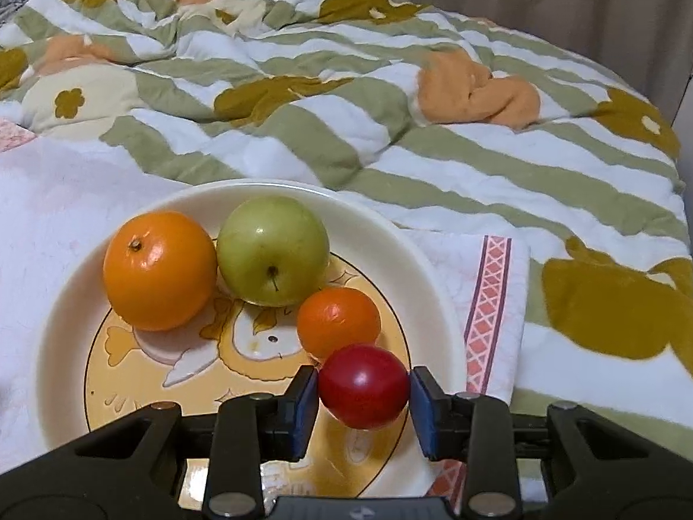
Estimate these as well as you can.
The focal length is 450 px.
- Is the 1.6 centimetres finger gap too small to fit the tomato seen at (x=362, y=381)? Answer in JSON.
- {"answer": true}
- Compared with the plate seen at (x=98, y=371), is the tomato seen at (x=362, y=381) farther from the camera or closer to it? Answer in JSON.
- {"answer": "closer"}
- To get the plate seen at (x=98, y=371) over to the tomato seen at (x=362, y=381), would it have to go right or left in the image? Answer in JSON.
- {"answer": "right"}
